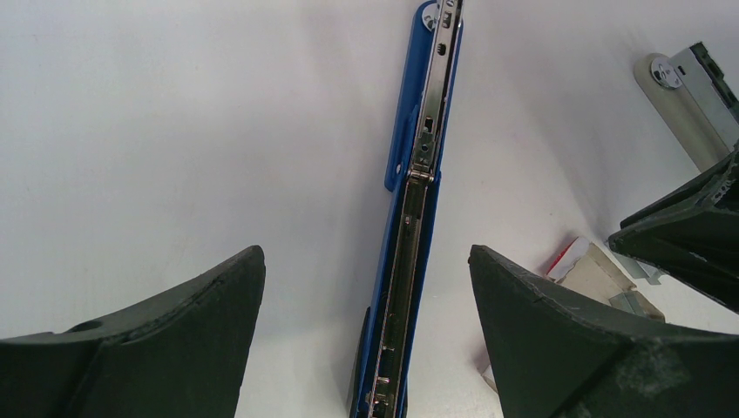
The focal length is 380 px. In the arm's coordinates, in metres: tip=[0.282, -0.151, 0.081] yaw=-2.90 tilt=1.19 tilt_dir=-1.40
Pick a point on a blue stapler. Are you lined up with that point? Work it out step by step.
Blue stapler: at (378, 394)
Where the gripper would land if lowered straight down: (346, 278)
Offset right in the picture ≈ 0.015 m
Offset up in the picture ≈ -0.058 m
Picture right, in the arm's axes = (cos(yaw), sin(yaw)) = (cos(-2.90), sin(-2.90)) = (-0.971, -0.239)
Picture up, in the arm's axes = (-sin(yaw), cos(yaw)) = (0.239, -0.971)
Move = offset right * picture right + offset up * picture up = 0.015 * (-0.971, -0.239) + (-0.058) * (0.239, -0.971) = (-0.028, 0.053) m
Target = tip + move = (0.282, -0.151) + (-0.028, 0.053) = (0.254, -0.098) m
Distance to move = sqrt((-0.028)^2 + 0.053^2) = 0.060 m
Lined up (within 0.02 m)? 0.060 >= 0.02, so no
